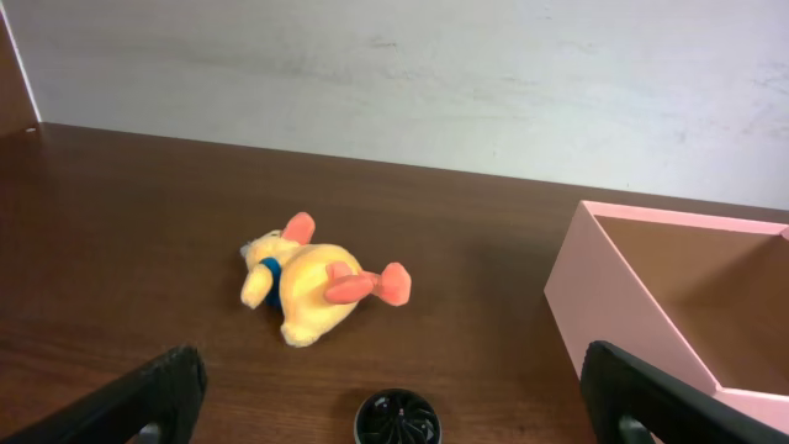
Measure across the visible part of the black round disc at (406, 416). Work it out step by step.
Physical size ≈ 4.9 cm
Endpoints: (356, 416), (437, 416)
Size in pixels = 437 - 356 = 81 px
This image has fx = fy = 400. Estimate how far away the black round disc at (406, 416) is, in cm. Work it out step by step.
Distance = focal length × physical size / size in pixels = 400 × 4.9 / 81 = 24.2 cm
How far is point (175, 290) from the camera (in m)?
0.341
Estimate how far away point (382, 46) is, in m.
0.535
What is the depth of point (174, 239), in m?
0.400
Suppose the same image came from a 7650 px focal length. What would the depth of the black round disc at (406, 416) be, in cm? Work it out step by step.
Distance = focal length × physical size / size in pixels = 7650 × 4.9 / 81 = 462.8 cm
